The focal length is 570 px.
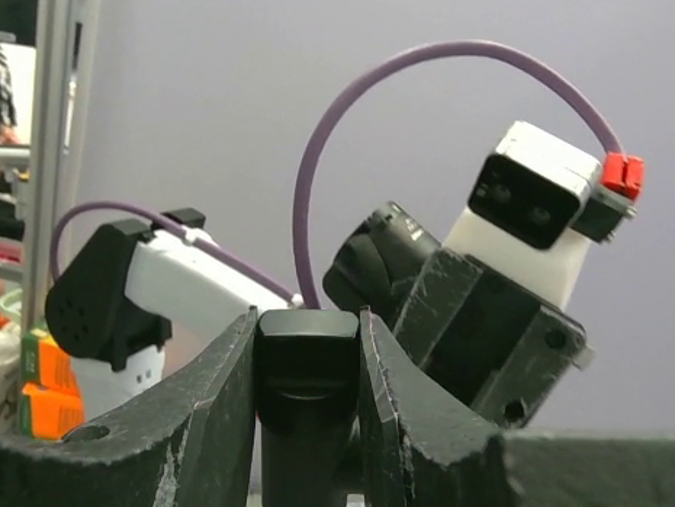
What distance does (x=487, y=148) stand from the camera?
0.701 meters

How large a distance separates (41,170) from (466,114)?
53.4cm

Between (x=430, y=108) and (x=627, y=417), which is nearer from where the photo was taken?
(x=430, y=108)

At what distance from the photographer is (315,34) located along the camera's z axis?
2.305 feet

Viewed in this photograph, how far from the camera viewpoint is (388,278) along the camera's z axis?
33.1 centimetres

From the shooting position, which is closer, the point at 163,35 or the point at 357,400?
the point at 357,400

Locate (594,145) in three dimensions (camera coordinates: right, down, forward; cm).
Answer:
(30.7, -12.8, 68.3)

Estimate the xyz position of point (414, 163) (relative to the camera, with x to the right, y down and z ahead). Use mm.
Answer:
(96, -113, 718)

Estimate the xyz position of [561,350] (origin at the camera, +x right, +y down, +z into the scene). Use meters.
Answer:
(0.087, 0.038, 0.223)

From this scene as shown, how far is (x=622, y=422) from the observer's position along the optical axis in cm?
75.8

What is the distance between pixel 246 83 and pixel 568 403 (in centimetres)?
59.7

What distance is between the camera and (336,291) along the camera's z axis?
1.167 feet

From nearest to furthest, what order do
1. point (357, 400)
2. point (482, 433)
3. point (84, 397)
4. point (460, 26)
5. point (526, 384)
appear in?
point (482, 433), point (357, 400), point (526, 384), point (84, 397), point (460, 26)

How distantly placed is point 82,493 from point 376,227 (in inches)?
11.67

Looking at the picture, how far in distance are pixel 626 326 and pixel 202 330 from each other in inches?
22.33

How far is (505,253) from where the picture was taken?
25.0 centimetres

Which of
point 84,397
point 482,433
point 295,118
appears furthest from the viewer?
point 295,118

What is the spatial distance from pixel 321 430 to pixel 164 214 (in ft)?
1.163

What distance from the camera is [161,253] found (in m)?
0.402

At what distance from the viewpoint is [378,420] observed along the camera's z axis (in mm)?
87

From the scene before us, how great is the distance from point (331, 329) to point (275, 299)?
10.60 inches

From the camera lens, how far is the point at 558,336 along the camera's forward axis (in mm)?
228
